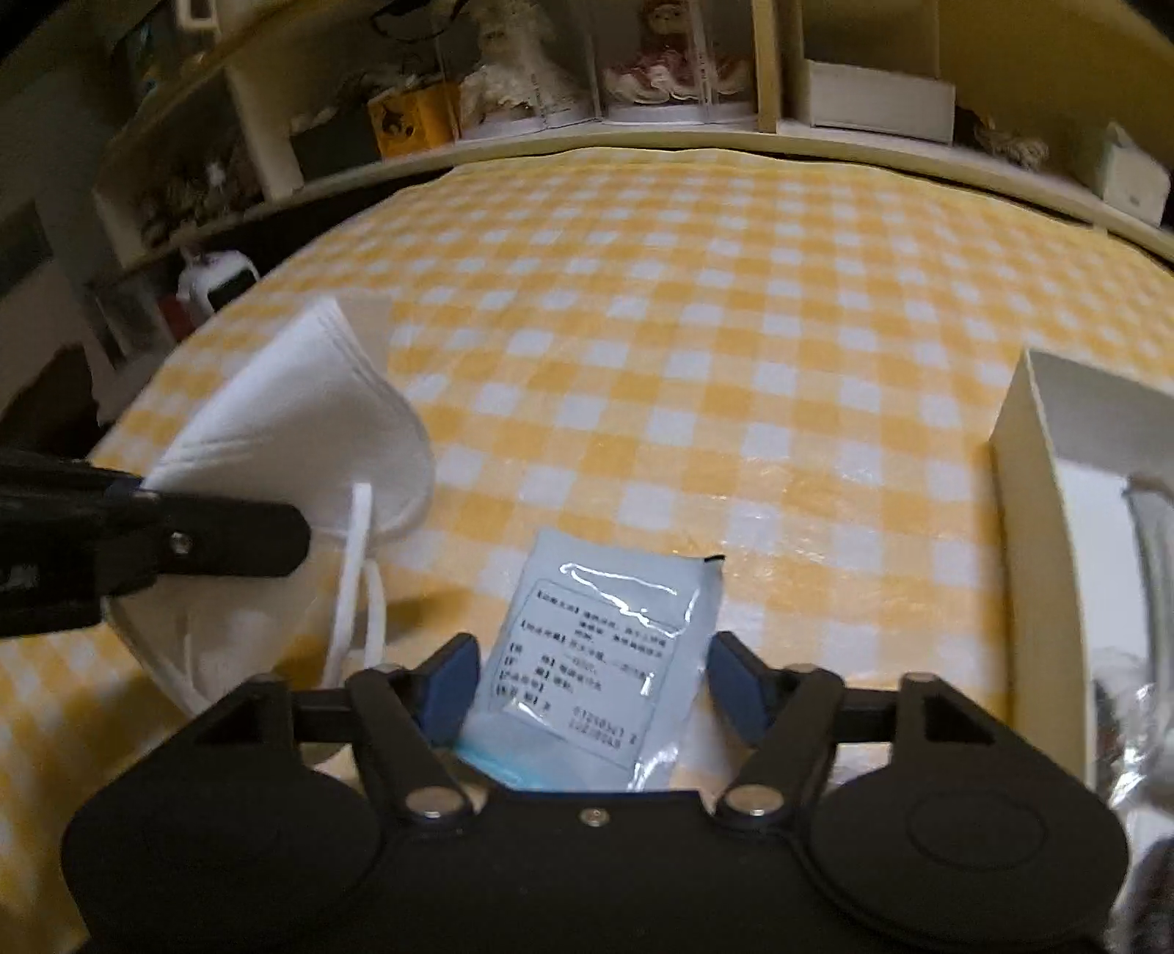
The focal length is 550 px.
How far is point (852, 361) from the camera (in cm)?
23.1
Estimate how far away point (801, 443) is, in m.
0.207
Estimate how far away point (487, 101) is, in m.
0.513
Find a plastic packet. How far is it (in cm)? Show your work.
Location: (596, 660)
Endpoints: (499, 635), (694, 696)
Size in the image = sqrt((694 - 499)^2 + (696 - 635)^2) = 204 px
Physical size ≈ 6.0 cm
Depth = focal length * physical size / size in the image = 550 * 6.0 / 204 = 16.2 cm
